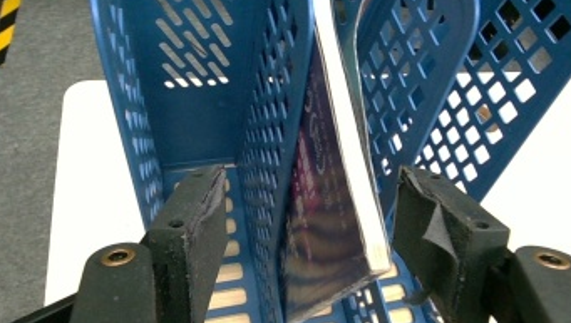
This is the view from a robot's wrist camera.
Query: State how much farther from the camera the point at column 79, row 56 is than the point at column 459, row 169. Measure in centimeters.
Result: Roughly 91.4 centimetres farther from the camera.
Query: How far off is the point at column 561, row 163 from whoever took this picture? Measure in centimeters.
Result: 51.3 centimetres.
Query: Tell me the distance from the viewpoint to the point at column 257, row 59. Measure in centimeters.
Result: Roughly 26.1 centimetres.
